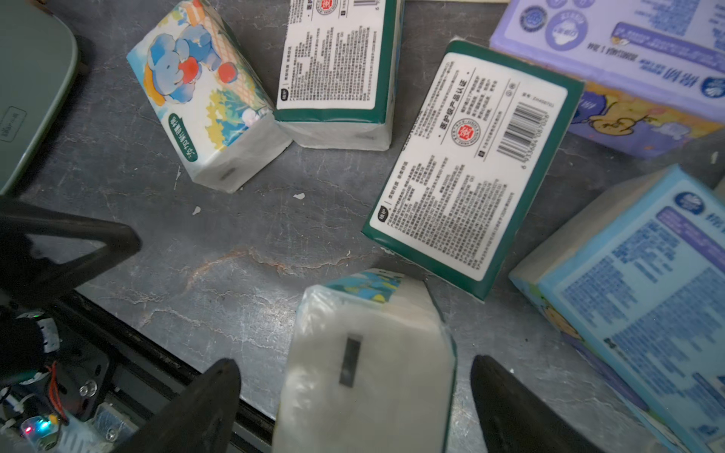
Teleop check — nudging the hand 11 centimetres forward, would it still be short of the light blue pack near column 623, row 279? nope
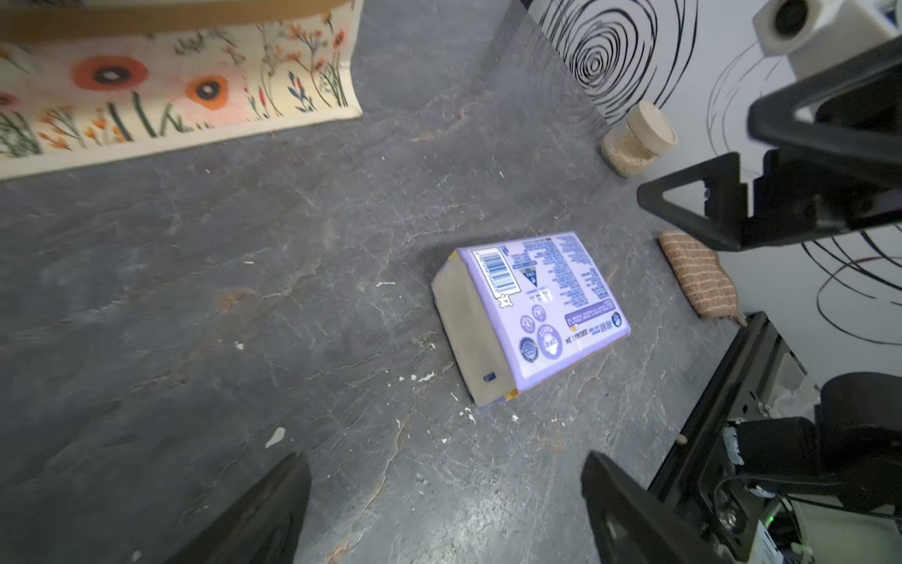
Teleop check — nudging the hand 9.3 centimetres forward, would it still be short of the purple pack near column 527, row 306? yep
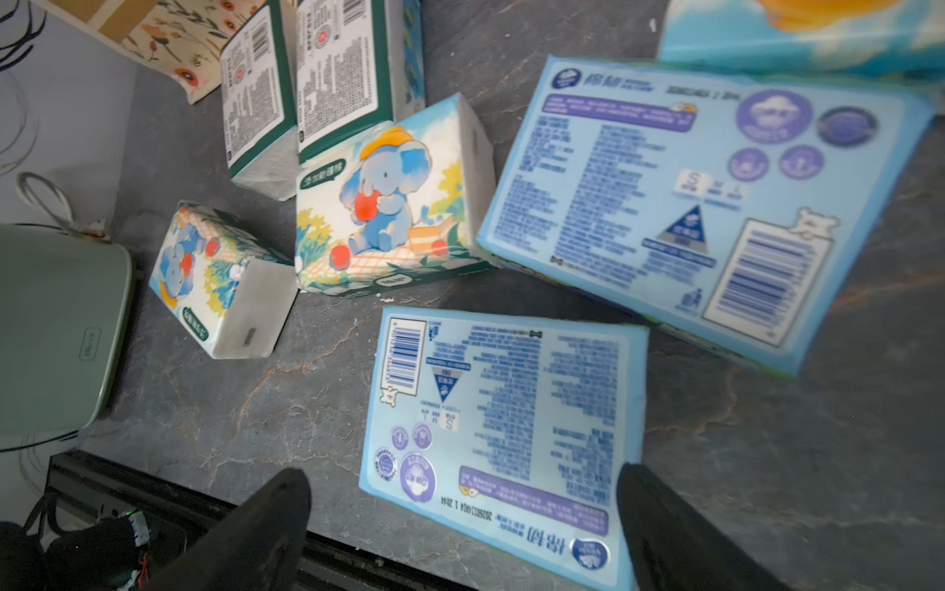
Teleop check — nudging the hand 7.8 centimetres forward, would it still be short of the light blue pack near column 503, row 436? nope
